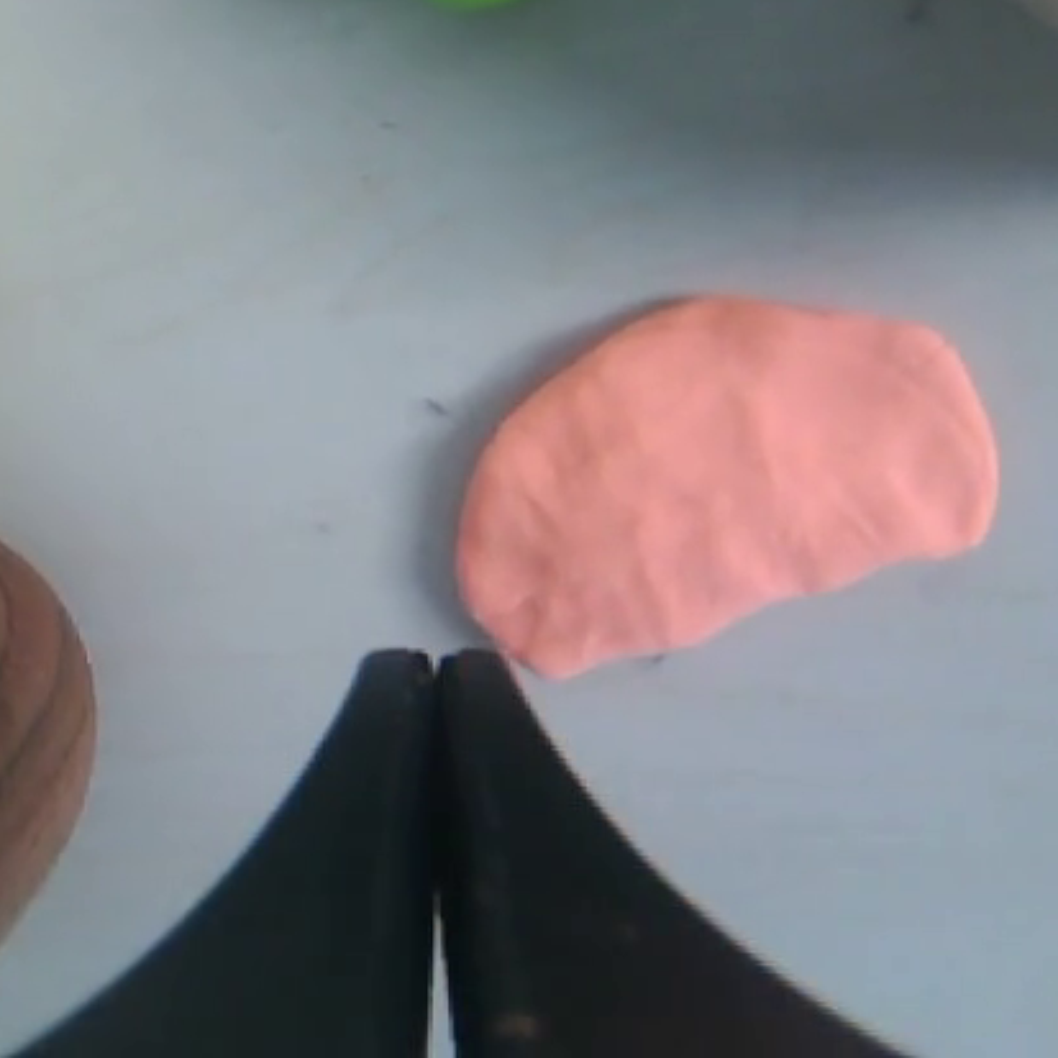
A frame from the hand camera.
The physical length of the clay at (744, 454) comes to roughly 7.6 cm.
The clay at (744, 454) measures 4.5 cm across.
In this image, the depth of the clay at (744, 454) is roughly 17.4 cm.
